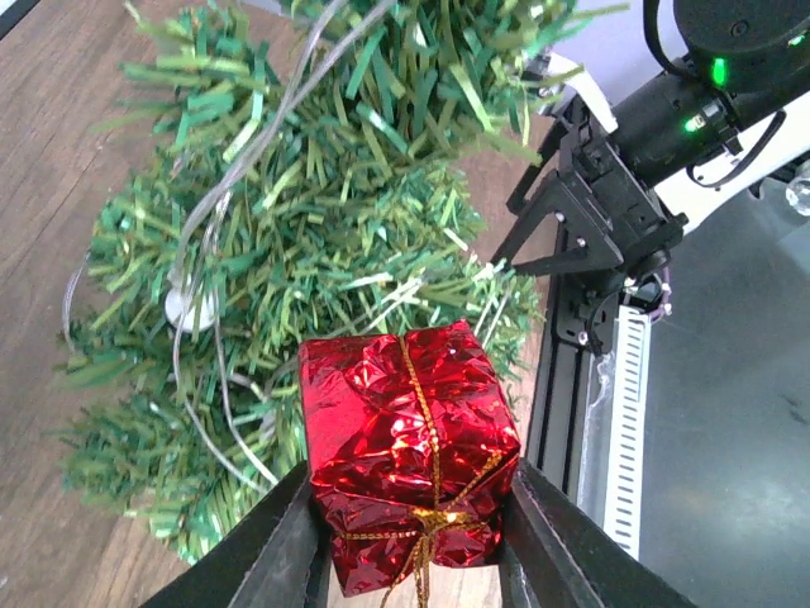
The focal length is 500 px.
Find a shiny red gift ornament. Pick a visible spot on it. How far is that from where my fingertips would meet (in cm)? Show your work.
Where the fingertips would meet: pixel (413, 489), depth ~ 9.5 cm
Shiny red gift ornament: pixel (411, 436), depth ~ 8.2 cm
Forward = object depth - fingertip depth = 8.2 - 9.5 = -1.3 cm
Right of the fingertips ~ 0.0 cm
Down from the fingertips ~ -1.4 cm
Distance = sqrt(forward**2 + right**2 + down**2) = sqrt((-1.3)**2 + 0.0**2 + (-1.4)**2) = 1.9 cm
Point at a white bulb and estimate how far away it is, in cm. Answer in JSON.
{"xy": [179, 300], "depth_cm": 14.2}
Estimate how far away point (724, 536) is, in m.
0.51
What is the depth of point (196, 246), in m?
0.14
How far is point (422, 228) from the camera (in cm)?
15.9
